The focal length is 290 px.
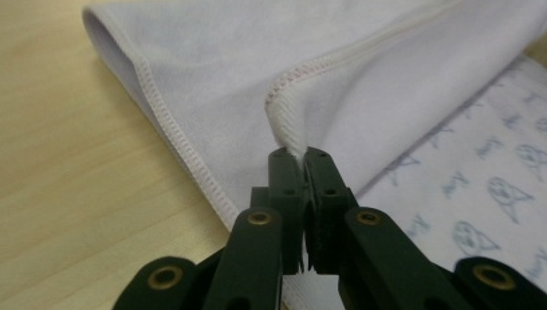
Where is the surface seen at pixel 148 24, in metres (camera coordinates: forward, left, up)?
(0.151, 0.067, 0.069)

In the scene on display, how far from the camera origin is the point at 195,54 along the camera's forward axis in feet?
0.54

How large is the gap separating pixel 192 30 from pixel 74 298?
0.14 m

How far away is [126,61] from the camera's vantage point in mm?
138

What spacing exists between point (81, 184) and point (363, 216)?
117mm

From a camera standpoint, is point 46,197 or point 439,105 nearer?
point 46,197

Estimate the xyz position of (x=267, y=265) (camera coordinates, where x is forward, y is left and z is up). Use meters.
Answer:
(0.057, 0.001, -0.022)

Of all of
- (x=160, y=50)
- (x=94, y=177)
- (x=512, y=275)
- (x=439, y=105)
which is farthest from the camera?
(x=439, y=105)

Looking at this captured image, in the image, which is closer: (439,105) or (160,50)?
(160,50)

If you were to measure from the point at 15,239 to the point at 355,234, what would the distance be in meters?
0.12

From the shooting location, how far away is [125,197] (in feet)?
0.41

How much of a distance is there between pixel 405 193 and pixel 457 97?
8.5 centimetres

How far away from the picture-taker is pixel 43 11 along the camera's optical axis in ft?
0.56

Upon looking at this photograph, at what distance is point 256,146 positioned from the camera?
0.462 feet

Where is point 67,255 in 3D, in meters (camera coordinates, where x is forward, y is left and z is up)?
(0.108, 0.078, -0.038)

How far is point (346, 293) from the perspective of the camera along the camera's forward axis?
0.243 feet

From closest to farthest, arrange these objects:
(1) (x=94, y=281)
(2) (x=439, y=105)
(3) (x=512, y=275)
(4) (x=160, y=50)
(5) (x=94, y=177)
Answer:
(3) (x=512, y=275), (1) (x=94, y=281), (5) (x=94, y=177), (4) (x=160, y=50), (2) (x=439, y=105)

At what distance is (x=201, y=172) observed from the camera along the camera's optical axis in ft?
0.35

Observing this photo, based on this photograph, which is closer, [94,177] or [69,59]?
[94,177]

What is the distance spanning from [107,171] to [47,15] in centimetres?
11.6

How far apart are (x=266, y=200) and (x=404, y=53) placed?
0.16m

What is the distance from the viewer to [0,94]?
0.14 meters

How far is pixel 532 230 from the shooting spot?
0.17m
